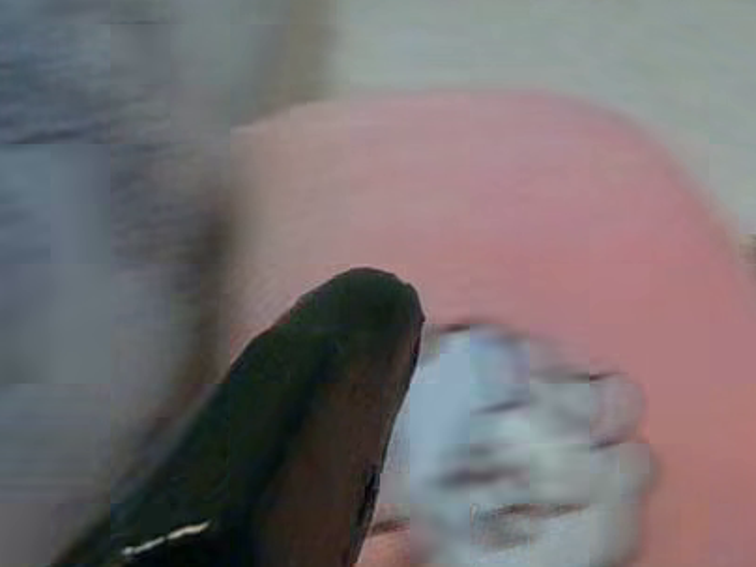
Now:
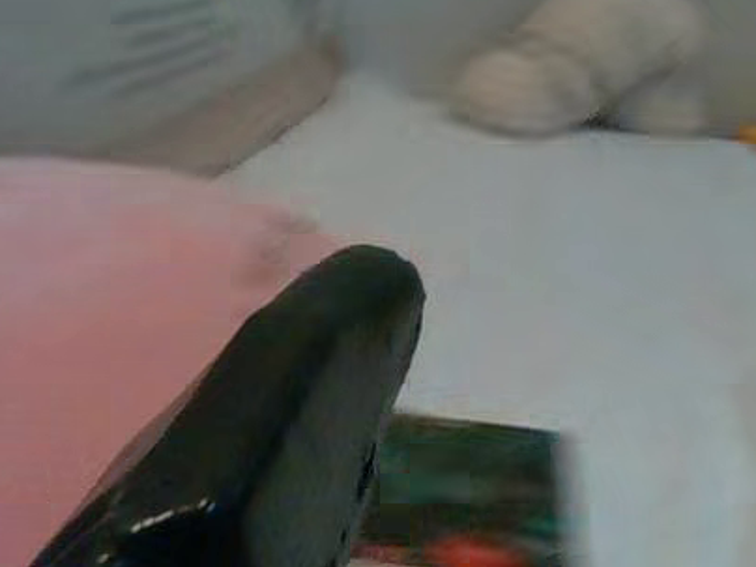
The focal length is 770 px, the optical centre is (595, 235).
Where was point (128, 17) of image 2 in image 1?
out of view
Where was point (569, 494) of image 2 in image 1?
out of view
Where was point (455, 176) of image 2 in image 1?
[537, 45]
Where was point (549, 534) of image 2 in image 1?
out of view
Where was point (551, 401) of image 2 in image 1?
out of view
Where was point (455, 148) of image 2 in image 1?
[507, 14]
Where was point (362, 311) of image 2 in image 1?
on the gripper
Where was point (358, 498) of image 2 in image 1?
on the gripper
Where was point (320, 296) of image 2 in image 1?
on the gripper
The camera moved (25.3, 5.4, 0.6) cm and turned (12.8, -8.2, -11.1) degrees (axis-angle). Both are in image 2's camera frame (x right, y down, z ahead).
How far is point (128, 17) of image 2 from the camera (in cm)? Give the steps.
Same point in image 1: out of view, so can't triangulate
Depth ≈ 68.1 cm
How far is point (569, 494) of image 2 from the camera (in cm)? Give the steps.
Same point in image 1: out of view, so can't triangulate
Depth ≈ 41.4 cm
